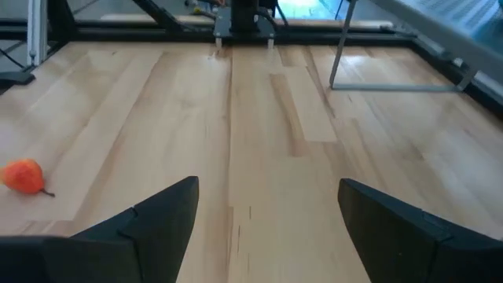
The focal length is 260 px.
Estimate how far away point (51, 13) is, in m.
0.478
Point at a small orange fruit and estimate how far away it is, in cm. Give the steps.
Location: (21, 176)
Edges: (26, 192), (29, 159)
Size in the image = √((29 - 26)² + (192 - 159)²) = 33 px
True size ≈ 3.2 cm
Depth = focal length × true size / size in the image = 260 × 3.2 / 33 = 25.2 cm
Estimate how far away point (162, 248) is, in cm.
7.3
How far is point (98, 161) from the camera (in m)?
0.281
